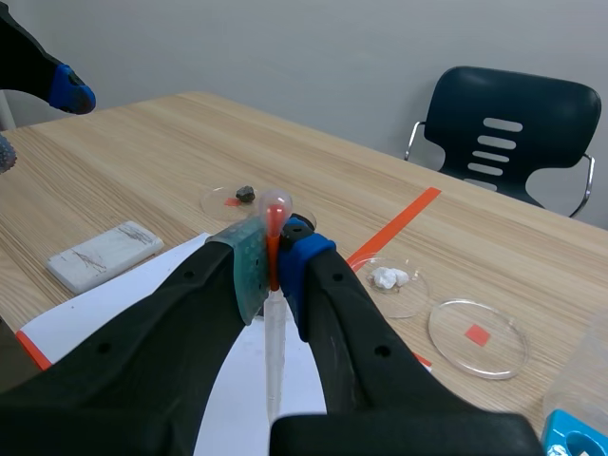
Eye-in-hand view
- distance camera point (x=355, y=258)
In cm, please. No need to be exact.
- 44 cm.
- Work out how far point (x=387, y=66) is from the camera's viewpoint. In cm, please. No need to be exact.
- 122 cm.
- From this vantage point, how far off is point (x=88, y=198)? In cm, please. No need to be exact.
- 50 cm.
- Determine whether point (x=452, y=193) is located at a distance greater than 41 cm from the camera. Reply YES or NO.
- YES.
